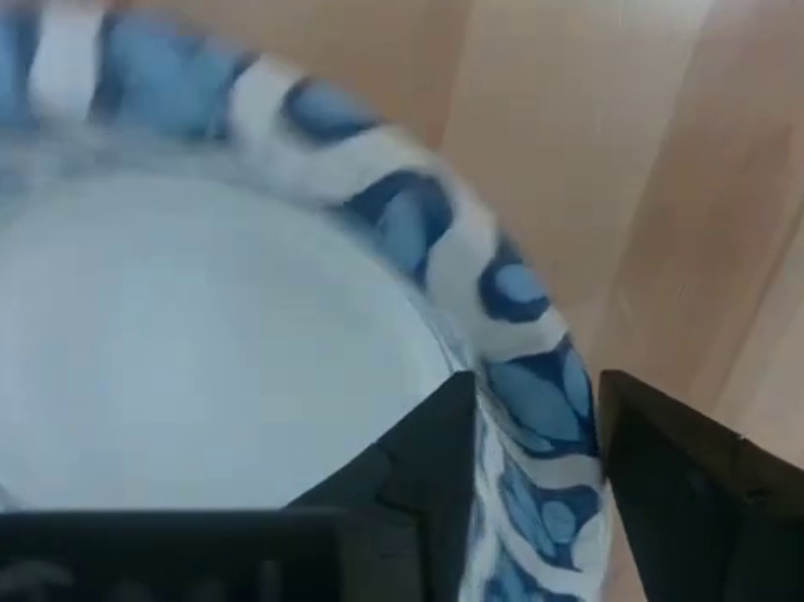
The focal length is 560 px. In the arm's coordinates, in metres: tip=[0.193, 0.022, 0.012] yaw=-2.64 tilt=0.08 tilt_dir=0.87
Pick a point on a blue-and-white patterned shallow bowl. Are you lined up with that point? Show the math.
Blue-and-white patterned shallow bowl: pixel (61, 69)
Spot straight below the gripper: (535, 390)
Error right in the picture ≈ -0.068 m
Error up in the picture ≈ 0.059 m
Picture right, in the arm's axes = (cos(yaw), sin(yaw)) = (cos(-2.64), sin(-2.64)) = (-0.877, -0.481)
Picture up, in the arm's axes = (-sin(yaw), cos(yaw)) = (0.481, -0.877)
Move = error right × picture right + error up × picture up = -0.068 × (-0.877, -0.481) + 0.059 × (0.481, -0.877) = (0.088, -0.019) m
Target = tip + move = (0.193, 0.022) + (0.088, -0.019) = (0.281, 0.003) m
Length of the move = √(0.088² + (-0.019)²) = 0.090 m
Lined up (within 0.02 m)? 0.090 ≥ 0.02, so no
